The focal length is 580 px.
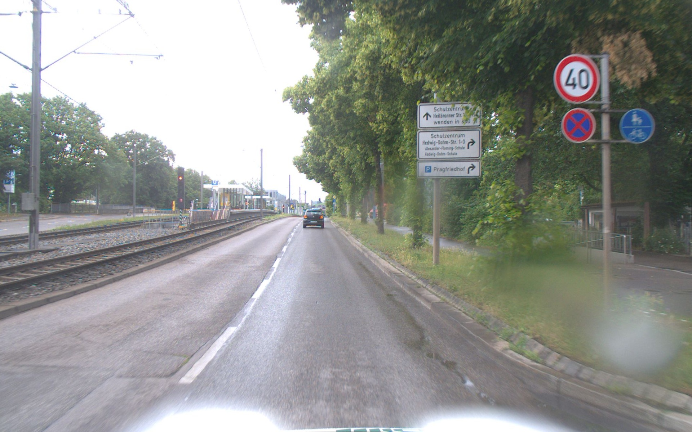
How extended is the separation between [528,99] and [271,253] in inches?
510

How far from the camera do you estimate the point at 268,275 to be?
14749mm

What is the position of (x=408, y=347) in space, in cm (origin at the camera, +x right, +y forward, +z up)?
(70, 722, -160)

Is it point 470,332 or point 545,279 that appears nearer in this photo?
point 470,332

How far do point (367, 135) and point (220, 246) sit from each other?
11363mm

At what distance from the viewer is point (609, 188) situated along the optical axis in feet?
138

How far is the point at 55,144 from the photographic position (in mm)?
69653

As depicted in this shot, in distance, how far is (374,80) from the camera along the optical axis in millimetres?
19120

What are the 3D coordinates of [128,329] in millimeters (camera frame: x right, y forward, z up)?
(-2962, 7707, -1485)

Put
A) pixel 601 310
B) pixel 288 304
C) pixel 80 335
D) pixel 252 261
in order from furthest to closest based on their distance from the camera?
pixel 252 261, pixel 288 304, pixel 601 310, pixel 80 335

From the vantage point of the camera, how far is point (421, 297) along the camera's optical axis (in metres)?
11.2

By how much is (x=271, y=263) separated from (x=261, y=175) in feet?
147

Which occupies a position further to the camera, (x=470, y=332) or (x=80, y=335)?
(x=470, y=332)

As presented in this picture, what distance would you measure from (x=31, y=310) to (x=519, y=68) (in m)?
8.83

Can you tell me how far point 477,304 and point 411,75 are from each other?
234 inches

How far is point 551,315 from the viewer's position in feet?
23.9

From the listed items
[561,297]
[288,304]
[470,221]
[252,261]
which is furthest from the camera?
[470,221]

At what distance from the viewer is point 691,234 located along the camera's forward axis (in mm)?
24775

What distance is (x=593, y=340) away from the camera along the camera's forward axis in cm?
595

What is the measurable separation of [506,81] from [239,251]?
528 inches

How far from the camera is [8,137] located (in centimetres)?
6691

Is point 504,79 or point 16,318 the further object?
point 504,79

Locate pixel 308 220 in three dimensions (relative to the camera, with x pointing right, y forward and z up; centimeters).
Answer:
(-337, 4524, -56)
